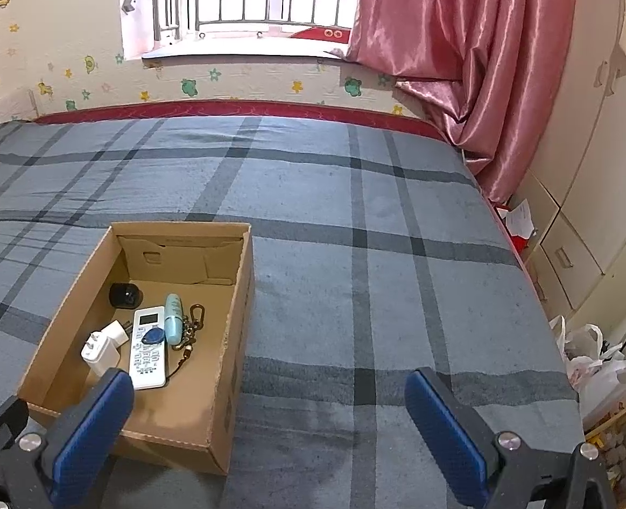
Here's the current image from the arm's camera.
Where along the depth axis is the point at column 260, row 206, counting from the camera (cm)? 66
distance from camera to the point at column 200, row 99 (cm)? 130
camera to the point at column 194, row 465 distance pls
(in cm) 26
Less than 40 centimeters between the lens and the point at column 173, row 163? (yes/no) No
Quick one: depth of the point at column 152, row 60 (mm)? 1155
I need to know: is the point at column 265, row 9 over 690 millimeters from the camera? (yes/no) Yes
